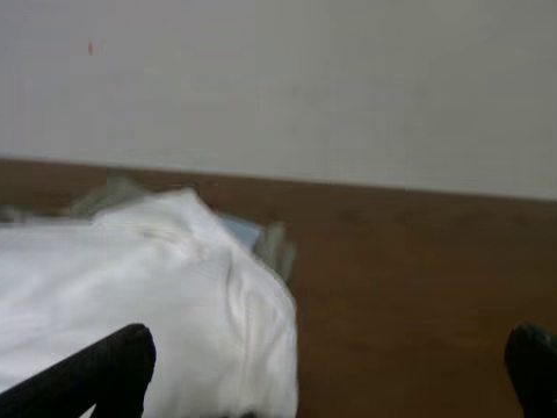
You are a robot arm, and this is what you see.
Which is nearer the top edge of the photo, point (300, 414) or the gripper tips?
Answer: the gripper tips
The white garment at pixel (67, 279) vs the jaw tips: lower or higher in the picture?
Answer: higher
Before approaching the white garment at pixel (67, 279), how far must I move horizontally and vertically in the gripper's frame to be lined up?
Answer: left 181 mm, down 83 mm
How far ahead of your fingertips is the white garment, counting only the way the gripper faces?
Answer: about 137 mm
